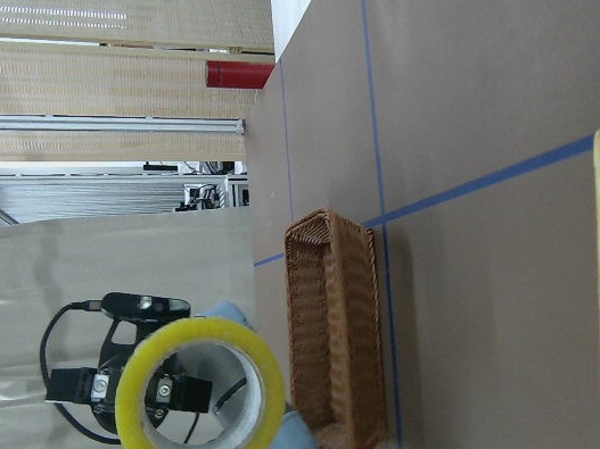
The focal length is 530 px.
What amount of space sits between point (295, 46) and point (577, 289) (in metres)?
0.715

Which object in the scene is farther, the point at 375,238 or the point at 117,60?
the point at 117,60

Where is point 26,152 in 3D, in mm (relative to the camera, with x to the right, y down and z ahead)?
(-914, -240, 1759)

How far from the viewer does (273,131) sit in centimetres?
104.4

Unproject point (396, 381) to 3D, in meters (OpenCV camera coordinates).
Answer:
(0.108, 0.176, 0.582)

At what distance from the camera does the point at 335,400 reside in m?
0.702

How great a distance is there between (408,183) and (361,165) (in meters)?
0.116

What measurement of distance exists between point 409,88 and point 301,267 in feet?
0.908

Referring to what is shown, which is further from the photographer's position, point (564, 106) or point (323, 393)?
point (323, 393)

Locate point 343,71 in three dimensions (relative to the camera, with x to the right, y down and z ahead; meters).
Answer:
(0.061, -0.216, 0.747)

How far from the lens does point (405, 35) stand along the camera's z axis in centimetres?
59.3

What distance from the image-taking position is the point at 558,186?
1.264 feet

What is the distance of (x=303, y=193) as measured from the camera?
0.875m

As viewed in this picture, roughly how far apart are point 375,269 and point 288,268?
0.441 ft

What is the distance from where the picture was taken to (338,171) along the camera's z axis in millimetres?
749

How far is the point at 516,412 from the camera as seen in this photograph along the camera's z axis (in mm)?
414

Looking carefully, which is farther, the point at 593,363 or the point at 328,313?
the point at 328,313

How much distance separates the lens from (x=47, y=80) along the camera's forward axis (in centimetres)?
172.5

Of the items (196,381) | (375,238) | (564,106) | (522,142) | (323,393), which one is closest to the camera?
(564,106)

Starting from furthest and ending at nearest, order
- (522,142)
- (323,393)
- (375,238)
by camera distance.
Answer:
(323,393)
(375,238)
(522,142)

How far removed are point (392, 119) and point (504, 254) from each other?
9.51 inches

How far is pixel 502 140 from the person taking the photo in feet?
1.453

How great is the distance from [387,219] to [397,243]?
37 millimetres
